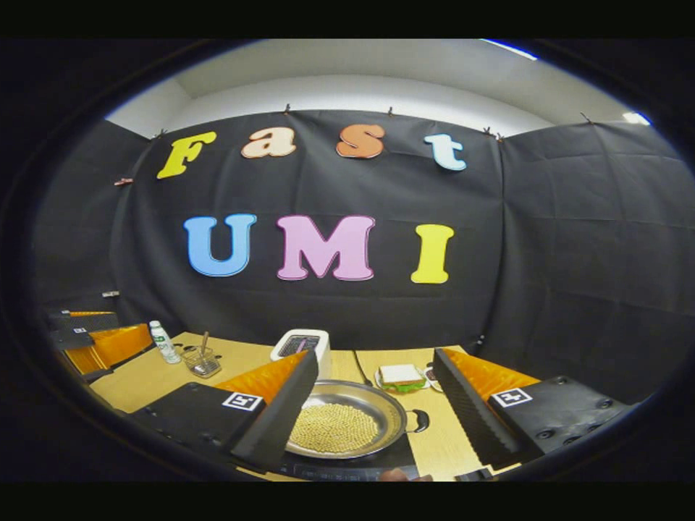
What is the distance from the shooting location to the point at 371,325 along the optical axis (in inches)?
32.95

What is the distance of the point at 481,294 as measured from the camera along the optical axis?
0.830 m

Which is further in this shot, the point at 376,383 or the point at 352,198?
the point at 352,198

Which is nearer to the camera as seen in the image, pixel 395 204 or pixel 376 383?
pixel 376 383

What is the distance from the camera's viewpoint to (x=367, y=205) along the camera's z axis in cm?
79.2

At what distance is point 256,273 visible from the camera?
81.8 cm

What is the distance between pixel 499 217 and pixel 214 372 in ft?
4.310

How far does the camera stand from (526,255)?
0.676 m

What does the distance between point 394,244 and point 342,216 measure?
0.730 ft

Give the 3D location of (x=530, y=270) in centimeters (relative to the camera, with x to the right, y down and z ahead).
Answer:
(74.0, 2.5, 65.4)

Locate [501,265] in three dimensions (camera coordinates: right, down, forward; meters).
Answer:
(0.683, 0.009, 0.803)

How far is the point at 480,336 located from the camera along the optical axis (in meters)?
0.857

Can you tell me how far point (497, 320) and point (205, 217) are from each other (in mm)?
1404

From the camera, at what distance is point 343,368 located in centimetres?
61.6

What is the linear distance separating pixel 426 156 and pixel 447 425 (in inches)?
40.67

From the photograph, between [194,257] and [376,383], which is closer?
[376,383]

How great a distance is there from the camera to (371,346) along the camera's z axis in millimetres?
847

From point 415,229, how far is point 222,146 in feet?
3.234

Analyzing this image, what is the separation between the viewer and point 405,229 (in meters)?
0.799

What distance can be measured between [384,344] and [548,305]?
72.7 cm

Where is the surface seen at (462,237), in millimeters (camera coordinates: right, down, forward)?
(465, -115, 802)
